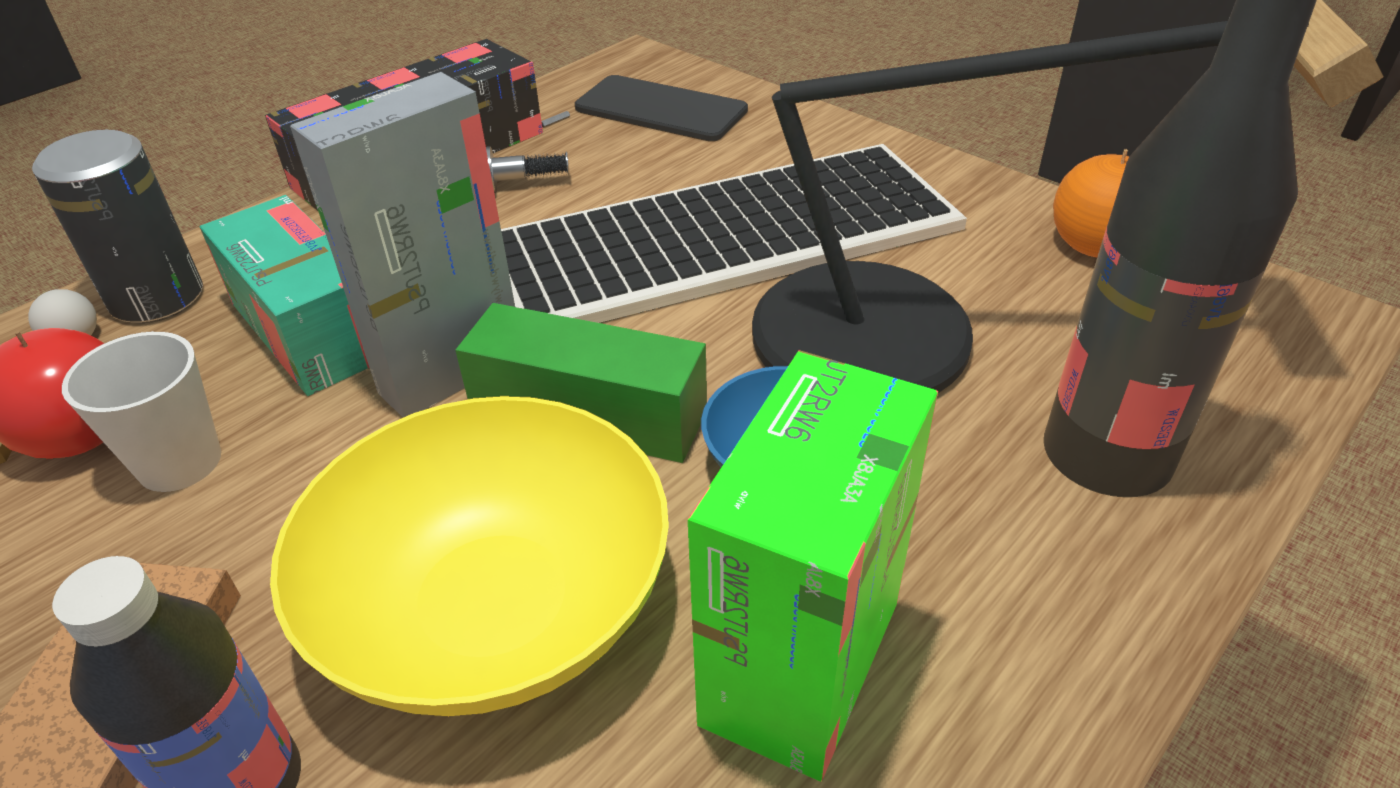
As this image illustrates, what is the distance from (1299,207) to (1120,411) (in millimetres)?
1703

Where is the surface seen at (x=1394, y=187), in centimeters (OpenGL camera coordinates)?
(138.2, 41.1, -194.3)

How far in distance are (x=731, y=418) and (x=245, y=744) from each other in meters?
0.31

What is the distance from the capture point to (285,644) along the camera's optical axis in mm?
502

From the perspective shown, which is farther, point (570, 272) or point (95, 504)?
point (570, 272)

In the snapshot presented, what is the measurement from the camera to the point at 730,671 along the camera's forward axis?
417 millimetres

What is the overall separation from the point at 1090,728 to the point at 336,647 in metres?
0.36

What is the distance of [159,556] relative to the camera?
0.55 metres

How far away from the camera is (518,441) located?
56.0 centimetres

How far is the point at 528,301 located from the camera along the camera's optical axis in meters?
0.69

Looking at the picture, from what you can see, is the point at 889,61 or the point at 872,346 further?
the point at 889,61

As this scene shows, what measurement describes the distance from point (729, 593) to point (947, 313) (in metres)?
0.35

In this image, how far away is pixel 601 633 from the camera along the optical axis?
0.48m

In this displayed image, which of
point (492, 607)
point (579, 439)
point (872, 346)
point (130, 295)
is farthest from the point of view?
point (130, 295)

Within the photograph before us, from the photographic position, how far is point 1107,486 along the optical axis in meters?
0.56

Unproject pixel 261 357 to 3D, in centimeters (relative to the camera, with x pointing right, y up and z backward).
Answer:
(-30.2, 2.5, -67.3)

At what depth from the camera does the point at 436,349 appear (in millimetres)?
611
